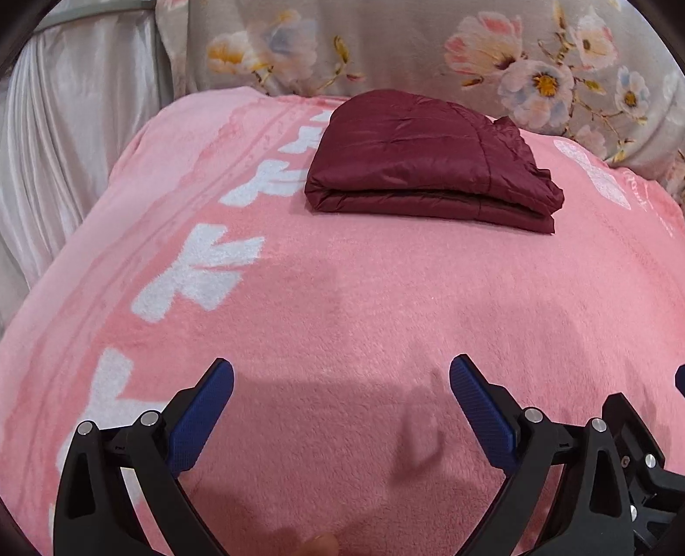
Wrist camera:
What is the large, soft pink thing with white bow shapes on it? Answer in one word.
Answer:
Blanket
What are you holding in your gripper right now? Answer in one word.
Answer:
Nothing
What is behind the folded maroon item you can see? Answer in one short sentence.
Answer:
A pale fabric with a flower print is behind the folded maroon item.
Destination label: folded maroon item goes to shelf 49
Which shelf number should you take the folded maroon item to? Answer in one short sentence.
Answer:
The folded maroon item should go to shelf 49.
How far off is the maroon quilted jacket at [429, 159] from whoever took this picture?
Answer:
Approximately 20.0 centimeters.
